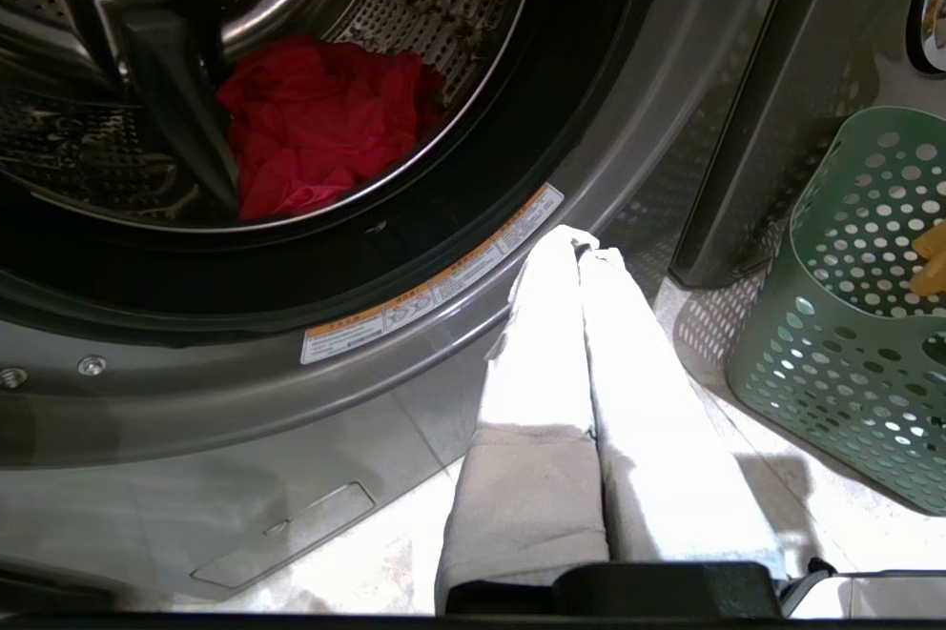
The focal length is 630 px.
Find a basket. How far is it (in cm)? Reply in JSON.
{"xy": [861, 353], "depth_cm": 56.2}
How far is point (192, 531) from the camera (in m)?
0.508
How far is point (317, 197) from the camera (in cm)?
49.9
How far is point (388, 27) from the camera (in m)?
0.719
